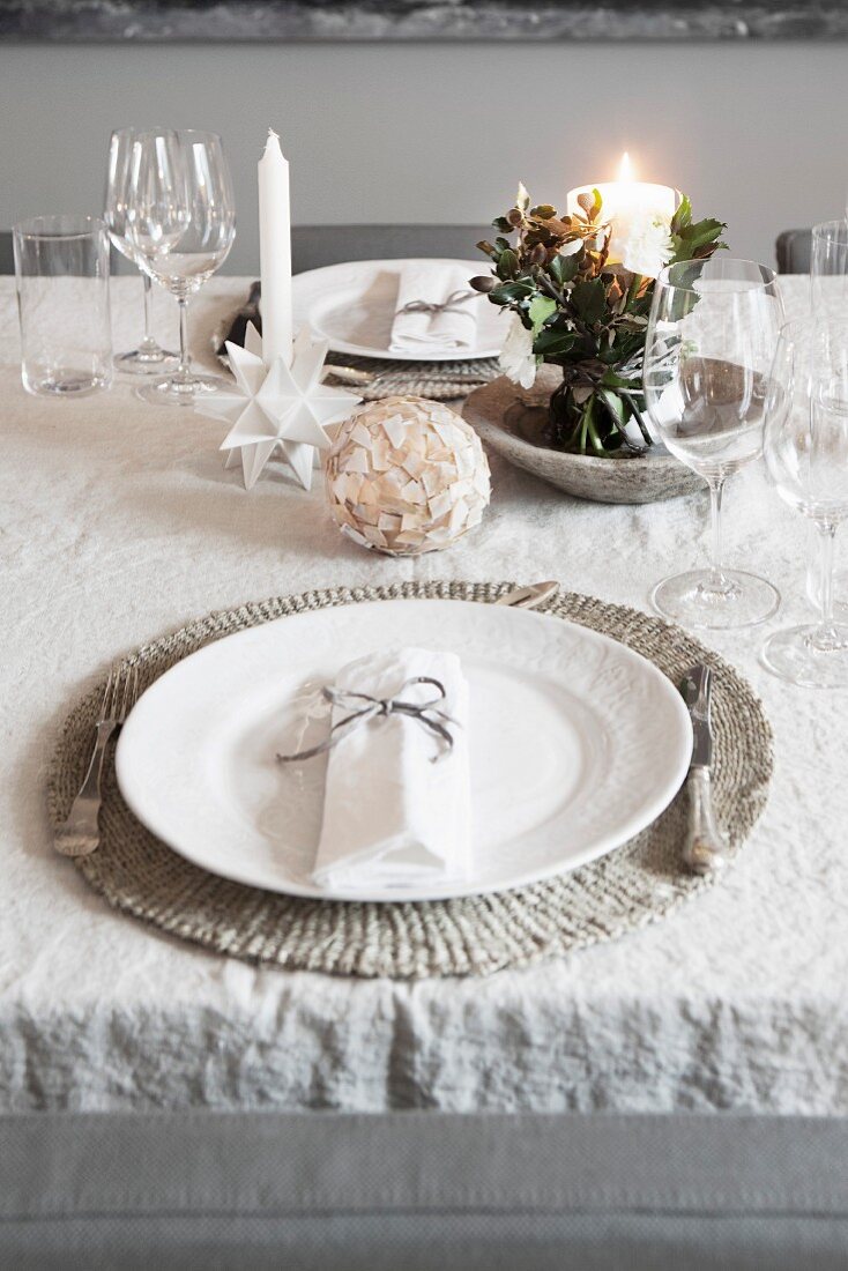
<question>So how far away from us is the white dinner plate at (523,742) in this picture?
A: 472.0 centimetres B: 54.0 centimetres C: 229.2 centimetres D: 111.3 centimetres</question>
<answer>D: 111.3 centimetres</answer>
<question>Is the round woven placemat at (430,923) in excess of 40 centimetres from the lens?
A: Yes B: No</question>
<answer>A: Yes</answer>
<question>Give an estimate of the distance between the wine glass at (712,410) and the round woven placemat at (430,923).
A: 8.8 centimetres B: 18.9 centimetres C: 87.0 centimetres D: 40.5 centimetres</question>
<answer>D: 40.5 centimetres</answer>
<question>Need depth of the folded white napkin at (396,780) from the camera.
A: 62.4 centimetres B: 278.1 centimetres C: 169.0 centimetres D: 102.6 centimetres</question>
<answer>D: 102.6 centimetres</answer>
<question>How much distance separates the camera from the wine glass at (712,410)?
A: 491.8 centimetres B: 62.7 centimetres C: 247.5 centimetres D: 124.5 centimetres</question>
<answer>D: 124.5 centimetres</answer>
